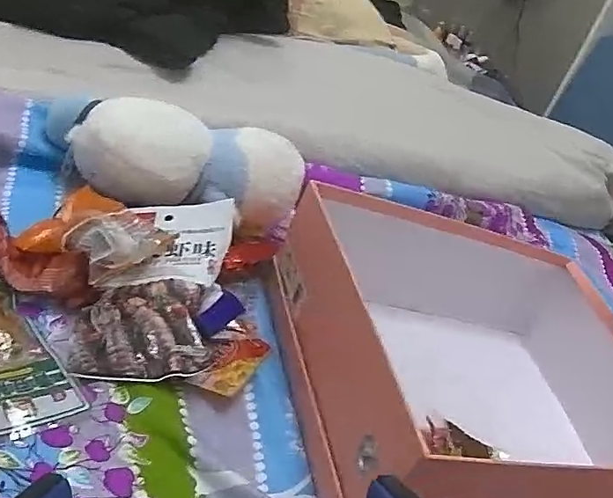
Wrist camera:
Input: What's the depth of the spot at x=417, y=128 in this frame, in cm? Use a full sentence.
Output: The spot at x=417, y=128 appears at a camera distance of 100.6 cm.
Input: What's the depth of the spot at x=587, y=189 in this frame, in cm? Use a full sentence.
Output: The spot at x=587, y=189 appears at a camera distance of 118.9 cm.
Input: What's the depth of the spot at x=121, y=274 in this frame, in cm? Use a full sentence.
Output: The spot at x=121, y=274 appears at a camera distance of 51.6 cm.
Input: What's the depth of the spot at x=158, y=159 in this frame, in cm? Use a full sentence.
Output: The spot at x=158, y=159 appears at a camera distance of 59.1 cm.
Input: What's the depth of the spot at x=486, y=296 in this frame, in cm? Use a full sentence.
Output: The spot at x=486, y=296 appears at a camera distance of 71.5 cm.
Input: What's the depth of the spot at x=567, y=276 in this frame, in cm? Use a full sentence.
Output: The spot at x=567, y=276 appears at a camera distance of 70.7 cm.
